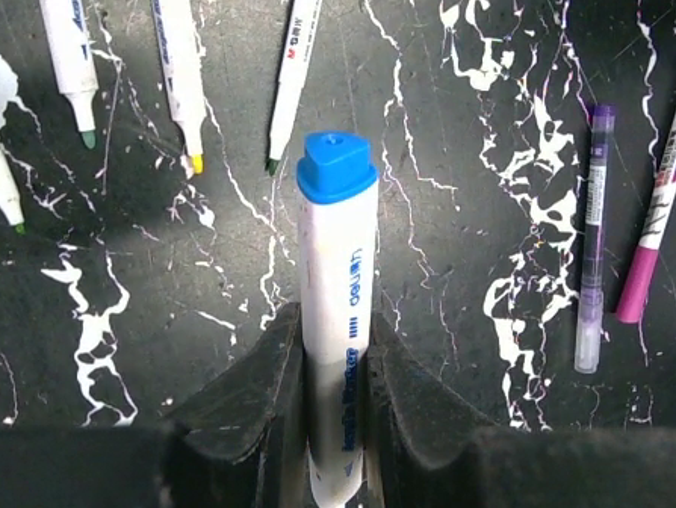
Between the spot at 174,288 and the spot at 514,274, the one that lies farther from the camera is the spot at 514,274.
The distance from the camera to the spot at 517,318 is 303 millimeters.
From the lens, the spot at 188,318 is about 246 millimeters away.
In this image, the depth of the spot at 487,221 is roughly 280 millimeters.
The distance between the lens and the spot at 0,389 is 230 millimeters.
